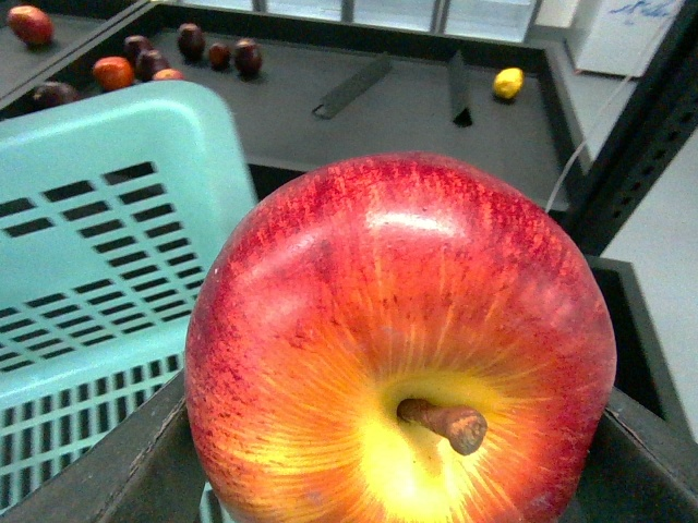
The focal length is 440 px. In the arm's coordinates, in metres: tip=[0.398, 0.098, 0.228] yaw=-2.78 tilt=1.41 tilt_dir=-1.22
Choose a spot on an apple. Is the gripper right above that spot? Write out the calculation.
Apple: at (404, 349)
Spot straight below the gripper: (383, 363)
Error right in the picture ≈ -0.001 m
Error up in the picture ≈ -0.021 m, after correcting for the viewing angle (in raw pixels, the point is above the landing spot)
Picture right, in the arm's axes = (cos(yaw), sin(yaw)) = (cos(-2.78), sin(-2.78)) = (-0.935, -0.354)
Picture up, in the arm's axes = (-sin(yaw), cos(yaw)) = (0.354, -0.935)
Move = error right × picture right + error up × picture up = -0.001 × (-0.935, -0.354) + (-0.021) × (0.354, -0.935) = (-0.006, 0.020) m
New position = tip + move = (0.398, 0.098) + (-0.006, 0.020) = (0.392, 0.118) m
Distance to move = √((-0.006)² + 0.020²) = 0.021 m
Lined up (within 0.02 m)? 0.021 ≥ 0.02, so no
